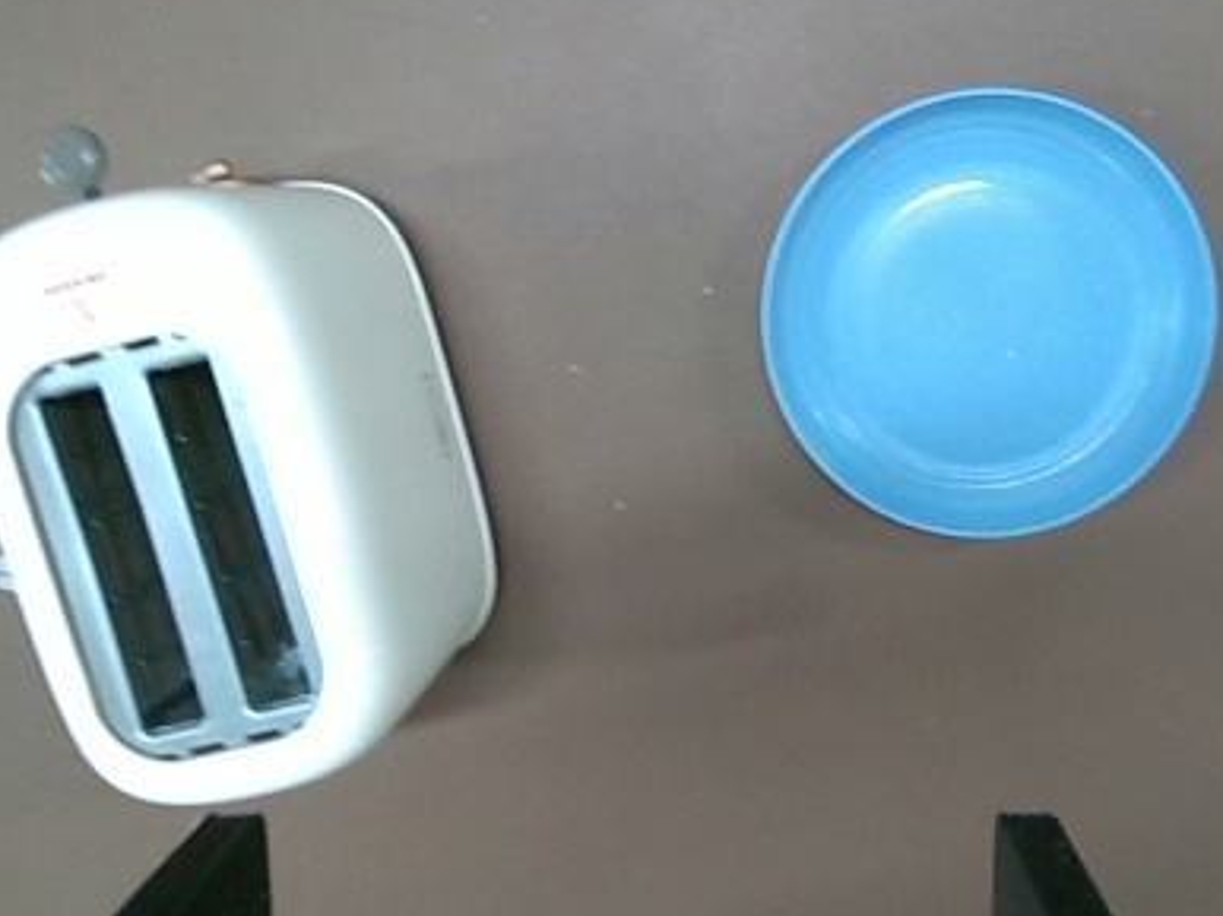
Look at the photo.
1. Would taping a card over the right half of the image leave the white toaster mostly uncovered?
yes
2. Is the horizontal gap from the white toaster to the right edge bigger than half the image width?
yes
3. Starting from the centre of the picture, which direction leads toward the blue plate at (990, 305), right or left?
right
